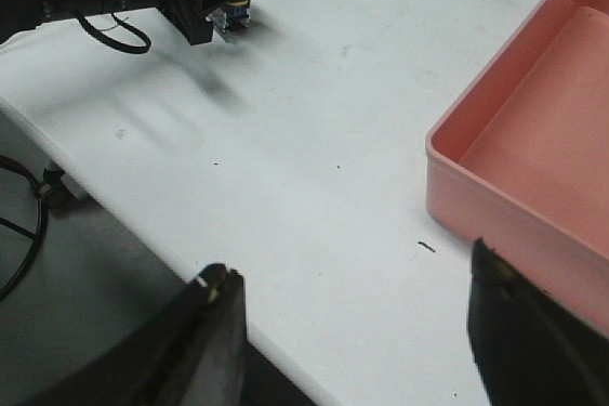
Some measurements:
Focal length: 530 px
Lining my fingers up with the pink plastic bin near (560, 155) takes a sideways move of 18.1 centimetres right.
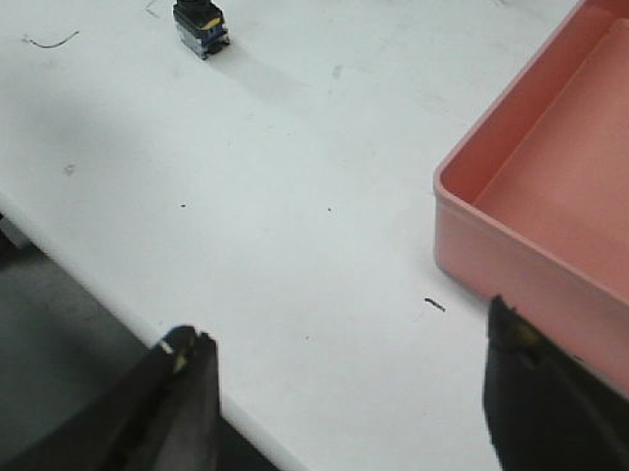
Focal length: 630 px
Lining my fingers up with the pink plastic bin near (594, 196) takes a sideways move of 18.1 centimetres right.
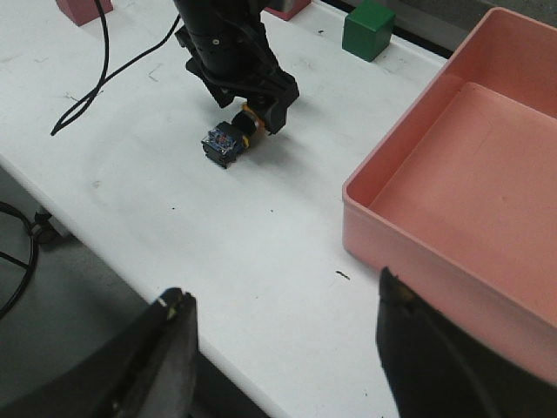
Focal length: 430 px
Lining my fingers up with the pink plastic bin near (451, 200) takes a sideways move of 18.1 centimetres right.
